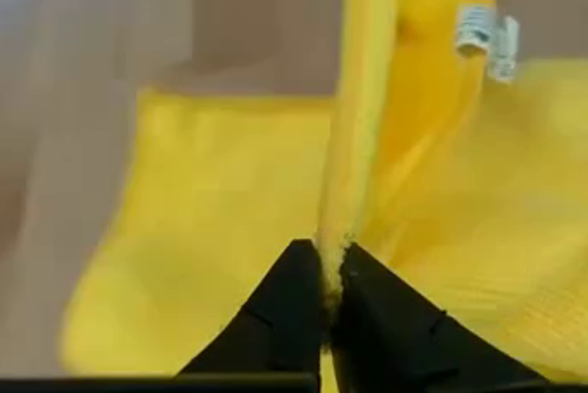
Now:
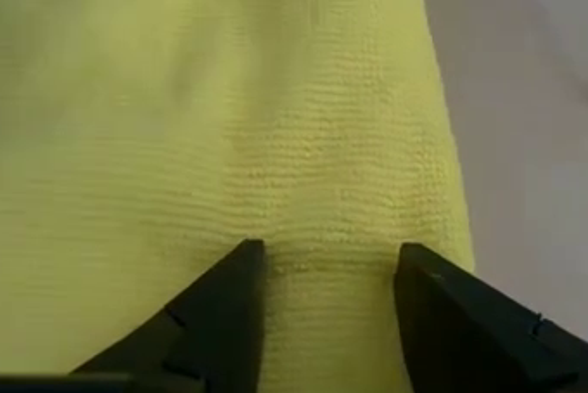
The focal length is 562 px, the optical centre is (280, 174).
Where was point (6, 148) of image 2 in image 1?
hidden
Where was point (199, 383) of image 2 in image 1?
on the gripper
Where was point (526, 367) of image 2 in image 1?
on the gripper
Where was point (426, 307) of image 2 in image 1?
on the gripper
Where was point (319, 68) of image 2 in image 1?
[522, 239]
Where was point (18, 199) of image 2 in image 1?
hidden
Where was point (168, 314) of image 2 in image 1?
on the gripper
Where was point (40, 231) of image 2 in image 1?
hidden
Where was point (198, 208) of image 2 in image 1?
hidden
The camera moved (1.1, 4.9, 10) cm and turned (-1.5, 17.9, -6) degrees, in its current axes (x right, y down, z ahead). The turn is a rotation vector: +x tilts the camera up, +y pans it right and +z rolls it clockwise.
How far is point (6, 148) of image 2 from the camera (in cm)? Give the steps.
Same point in image 1: hidden, so can't triangulate
Depth ≈ 11.8 cm
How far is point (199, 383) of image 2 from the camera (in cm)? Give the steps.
Same point in image 1: it moves with the camera, so can't triangulate
Depth ≈ 5.8 cm
